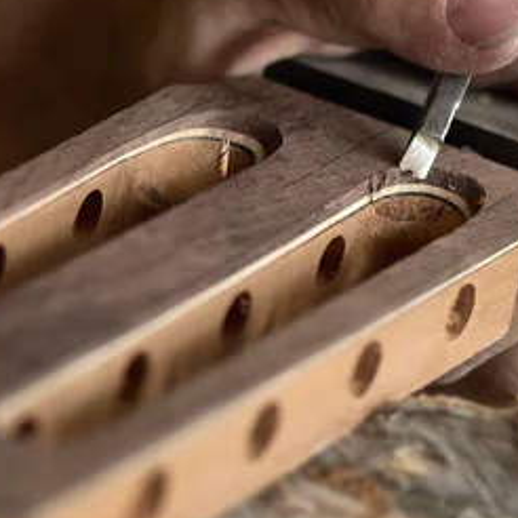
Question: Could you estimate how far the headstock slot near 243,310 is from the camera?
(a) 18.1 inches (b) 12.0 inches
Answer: a

